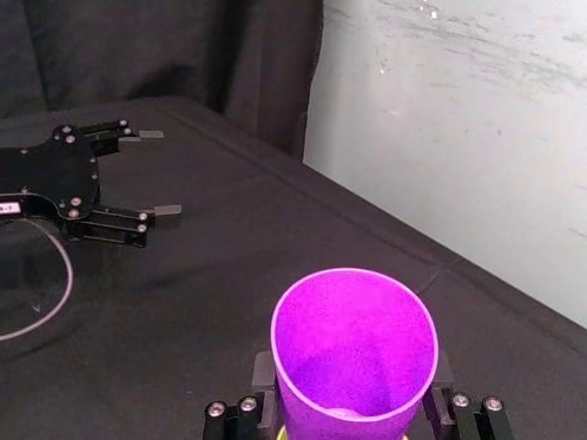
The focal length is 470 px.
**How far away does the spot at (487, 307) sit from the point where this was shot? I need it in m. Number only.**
0.416

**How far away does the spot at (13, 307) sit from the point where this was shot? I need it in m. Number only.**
0.380

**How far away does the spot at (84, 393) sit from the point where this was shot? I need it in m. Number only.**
0.320

